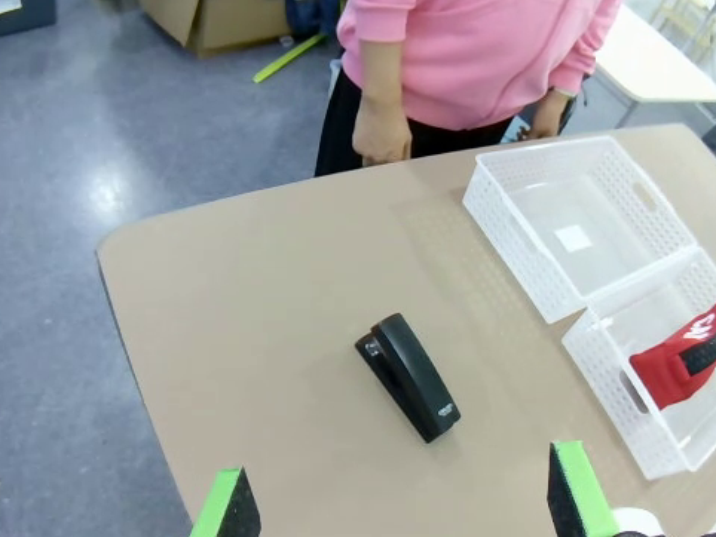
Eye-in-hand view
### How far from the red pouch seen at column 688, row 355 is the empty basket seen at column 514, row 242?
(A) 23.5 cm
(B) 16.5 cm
A

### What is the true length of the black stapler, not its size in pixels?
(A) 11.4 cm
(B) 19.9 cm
A

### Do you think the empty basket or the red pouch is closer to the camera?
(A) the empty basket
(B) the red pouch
B

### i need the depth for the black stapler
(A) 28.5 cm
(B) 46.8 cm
B

